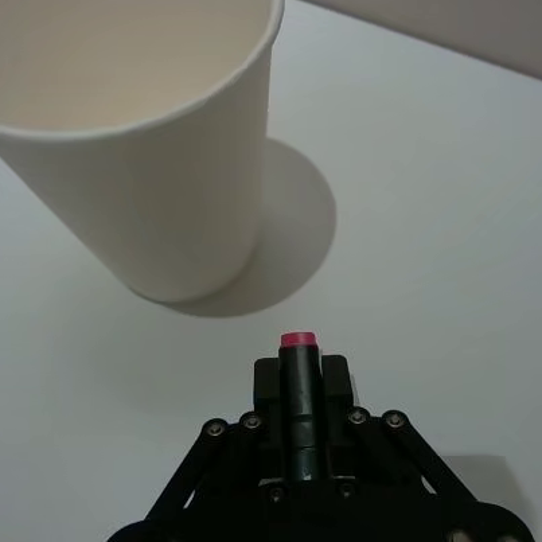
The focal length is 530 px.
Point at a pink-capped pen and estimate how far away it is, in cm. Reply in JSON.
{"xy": [296, 408], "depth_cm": 14.8}
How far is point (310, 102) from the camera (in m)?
0.267
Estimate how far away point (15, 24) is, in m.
0.149
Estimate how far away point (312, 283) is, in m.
0.215
